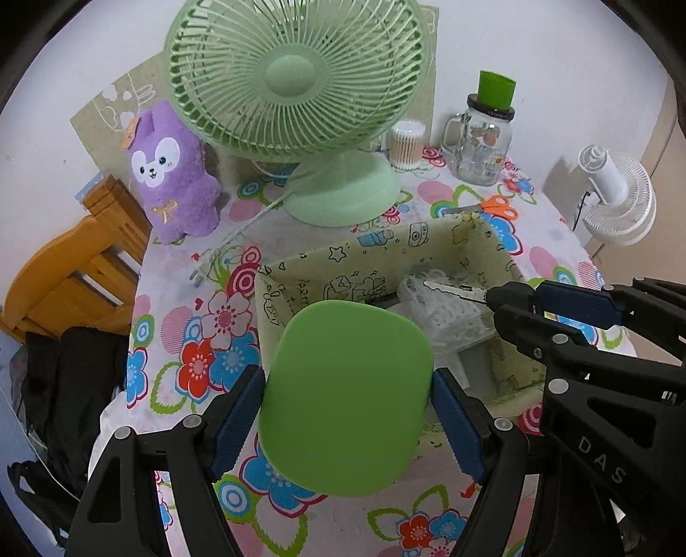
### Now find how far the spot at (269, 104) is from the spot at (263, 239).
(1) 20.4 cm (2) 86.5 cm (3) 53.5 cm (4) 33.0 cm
1

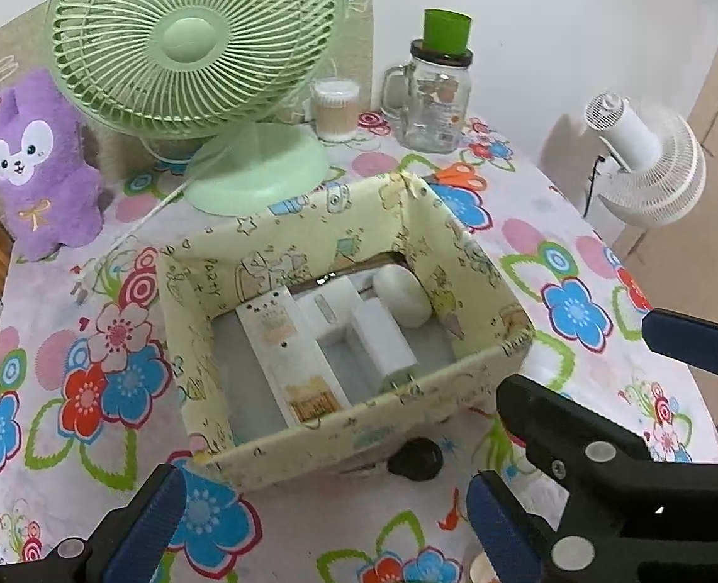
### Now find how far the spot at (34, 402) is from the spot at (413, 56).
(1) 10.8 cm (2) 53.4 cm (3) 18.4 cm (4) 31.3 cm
2

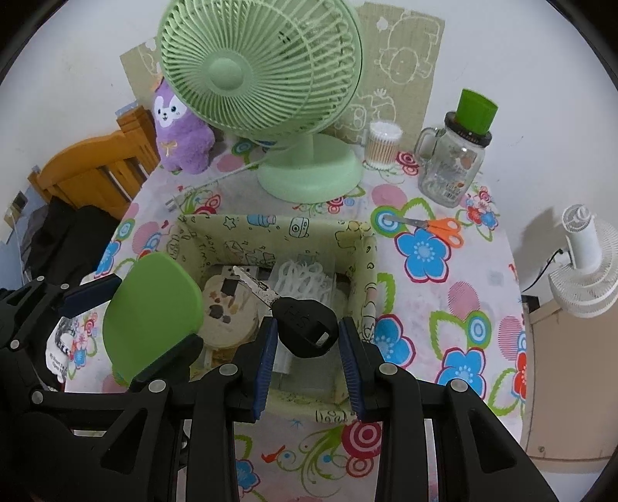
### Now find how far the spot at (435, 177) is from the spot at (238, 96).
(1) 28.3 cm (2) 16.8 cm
1

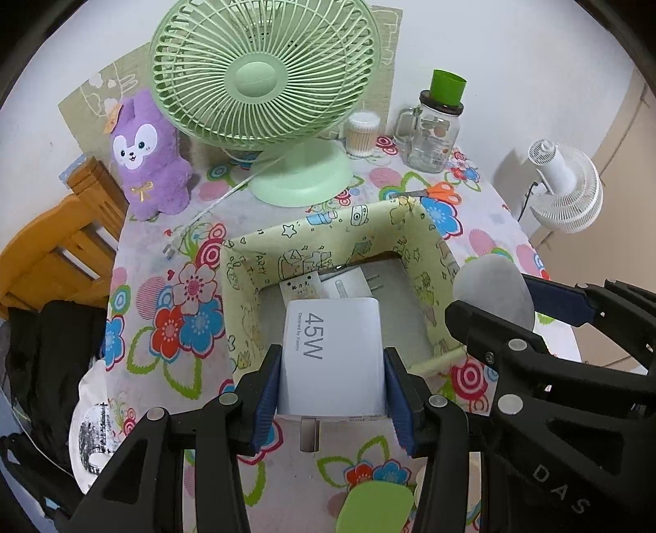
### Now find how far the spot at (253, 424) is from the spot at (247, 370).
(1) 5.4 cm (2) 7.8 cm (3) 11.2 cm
3

